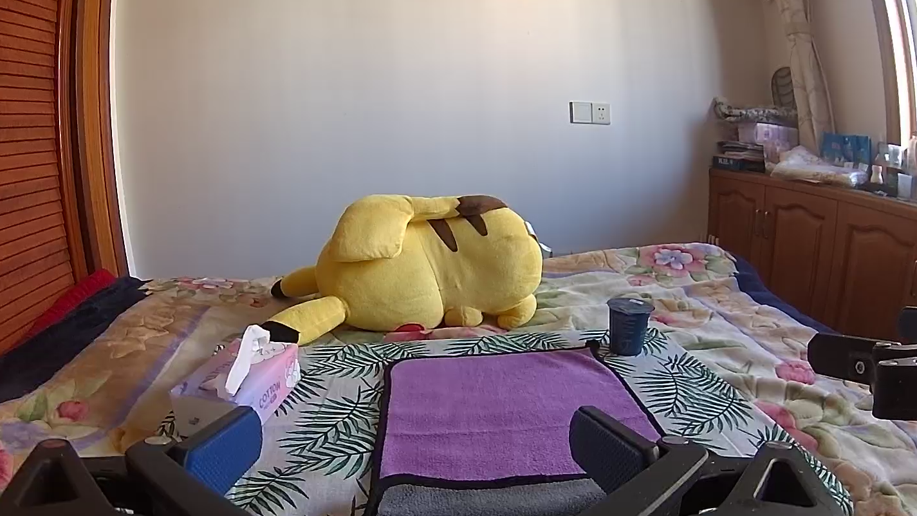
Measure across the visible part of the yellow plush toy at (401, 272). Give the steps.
Physical span ~ 20.9 cm
Edge pixels: (395, 196), (405, 324)
Span in the image = sqrt((405 - 395)**2 + (324 - 196)**2) = 128 px
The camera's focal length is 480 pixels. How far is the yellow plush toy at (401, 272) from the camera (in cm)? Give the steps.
Depth = focal length * physical span / span in the image = 480 * 20.9 / 128 = 78.4 cm
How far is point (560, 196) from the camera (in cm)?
176.7
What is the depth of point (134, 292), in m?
0.852
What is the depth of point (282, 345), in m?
0.550
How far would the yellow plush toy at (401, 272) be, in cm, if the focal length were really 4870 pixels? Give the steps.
Depth = focal length * physical span / span in the image = 4870 * 20.9 / 128 = 795.2 cm
